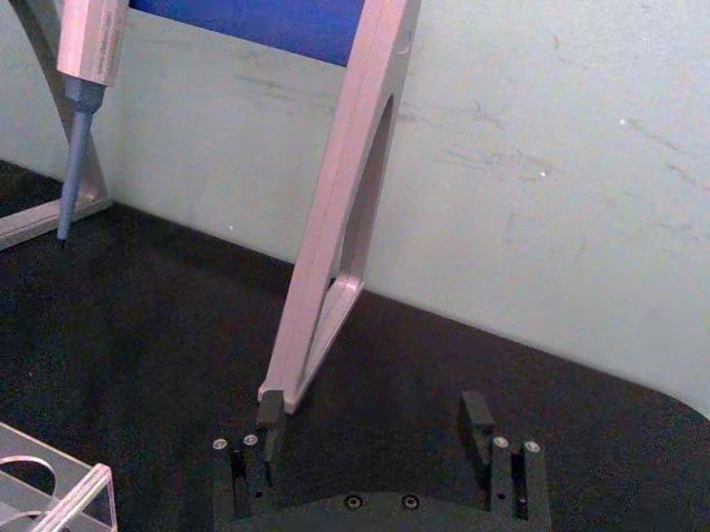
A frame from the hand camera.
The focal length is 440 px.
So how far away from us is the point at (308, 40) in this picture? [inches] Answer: Looks like 9.1 inches.
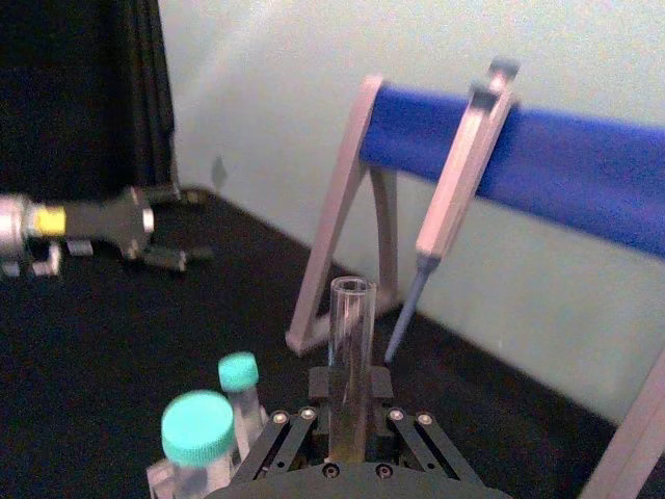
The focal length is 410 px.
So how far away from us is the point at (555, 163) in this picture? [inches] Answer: Looks like 10.3 inches.
